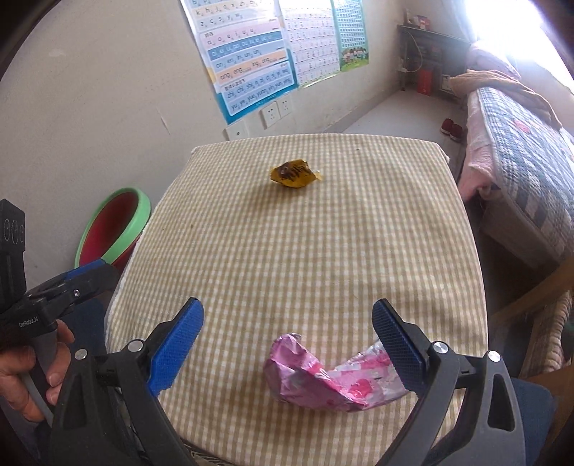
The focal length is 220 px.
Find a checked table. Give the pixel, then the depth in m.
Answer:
[323,251], 0.259 m

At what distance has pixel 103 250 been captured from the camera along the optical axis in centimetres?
43.7

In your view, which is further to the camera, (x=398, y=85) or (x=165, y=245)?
(x=398, y=85)

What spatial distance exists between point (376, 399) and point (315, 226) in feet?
0.699

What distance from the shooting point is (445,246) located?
226 millimetres

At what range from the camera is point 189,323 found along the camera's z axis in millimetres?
92

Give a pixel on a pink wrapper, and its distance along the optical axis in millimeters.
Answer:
[323, 376], 149 millimeters

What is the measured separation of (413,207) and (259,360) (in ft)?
0.897

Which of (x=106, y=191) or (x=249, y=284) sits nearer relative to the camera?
(x=249, y=284)

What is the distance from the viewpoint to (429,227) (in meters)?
0.245

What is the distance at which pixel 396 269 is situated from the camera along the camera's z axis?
22.7cm

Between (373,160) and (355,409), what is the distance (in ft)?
1.155

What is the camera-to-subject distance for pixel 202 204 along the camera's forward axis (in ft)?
1.163

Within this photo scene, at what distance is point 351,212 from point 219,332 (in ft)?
0.730

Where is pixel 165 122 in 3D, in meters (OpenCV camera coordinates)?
(-0.358, -0.350, 0.504)

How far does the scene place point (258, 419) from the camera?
0.538 ft

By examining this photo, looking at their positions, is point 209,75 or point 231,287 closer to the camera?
point 231,287

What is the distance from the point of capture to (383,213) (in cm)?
27.3

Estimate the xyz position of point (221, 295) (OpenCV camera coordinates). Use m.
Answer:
(-0.079, 0.065, 0.252)
